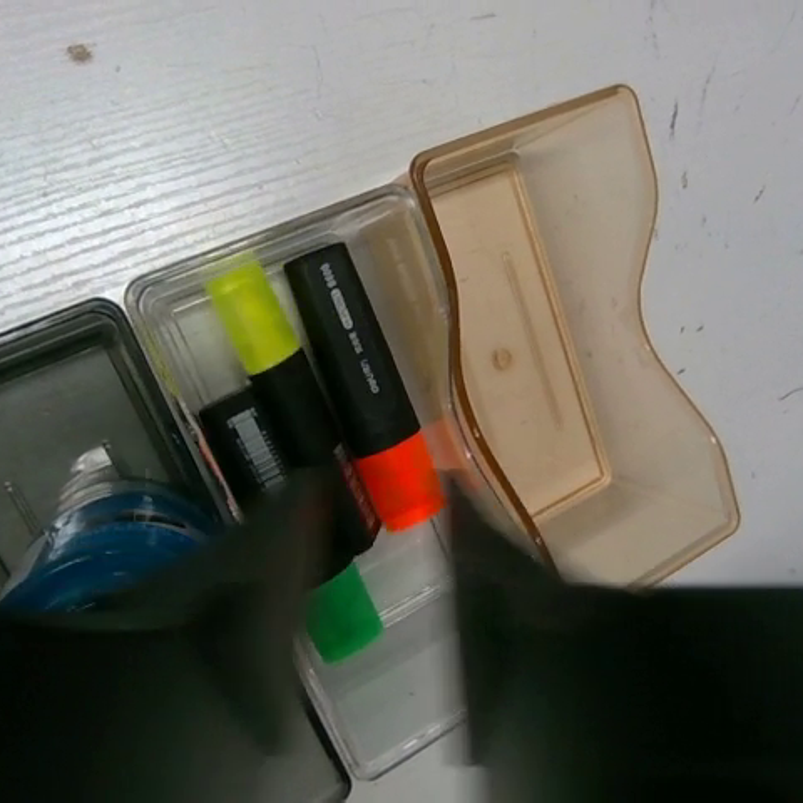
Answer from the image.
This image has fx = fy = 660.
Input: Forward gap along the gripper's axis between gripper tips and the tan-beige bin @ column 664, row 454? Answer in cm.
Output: 9.6 cm in the pointing direction.
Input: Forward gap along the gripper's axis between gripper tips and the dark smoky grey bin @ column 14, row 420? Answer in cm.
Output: 4.5 cm in the pointing direction.
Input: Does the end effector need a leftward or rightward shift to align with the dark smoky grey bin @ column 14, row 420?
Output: Looks like left.
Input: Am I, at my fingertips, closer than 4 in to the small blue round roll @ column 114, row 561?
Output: yes
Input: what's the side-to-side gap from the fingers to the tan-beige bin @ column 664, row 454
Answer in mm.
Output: Roughly 128 mm to the right.
